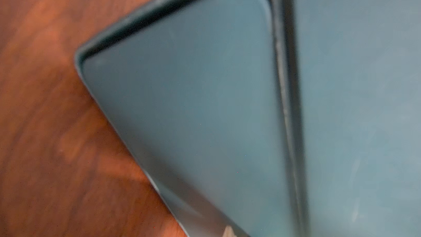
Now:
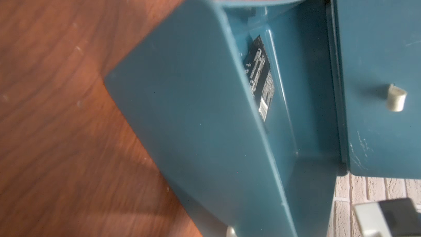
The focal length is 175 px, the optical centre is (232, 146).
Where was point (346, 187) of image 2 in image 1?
hidden
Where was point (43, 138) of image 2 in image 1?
out of view
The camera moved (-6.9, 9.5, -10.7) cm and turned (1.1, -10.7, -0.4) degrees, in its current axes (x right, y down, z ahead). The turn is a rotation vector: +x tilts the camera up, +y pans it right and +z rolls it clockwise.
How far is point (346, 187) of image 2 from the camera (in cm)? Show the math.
Match in image 1: hidden, so can't triangulate
Depth by eye ≈ 61.0 cm
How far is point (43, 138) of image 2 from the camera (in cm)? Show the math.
Match in image 1: out of view, so can't triangulate
Depth by eye ≈ 6.2 cm
